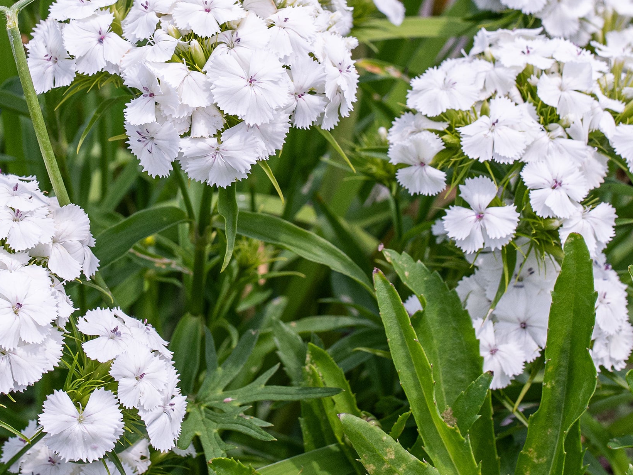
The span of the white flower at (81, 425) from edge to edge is 2.1 cm.
